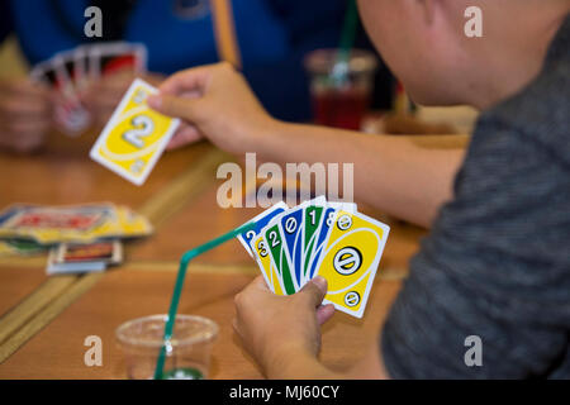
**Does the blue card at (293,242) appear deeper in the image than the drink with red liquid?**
No.

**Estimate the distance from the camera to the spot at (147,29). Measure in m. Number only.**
2.20

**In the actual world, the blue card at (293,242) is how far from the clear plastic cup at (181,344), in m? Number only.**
0.13

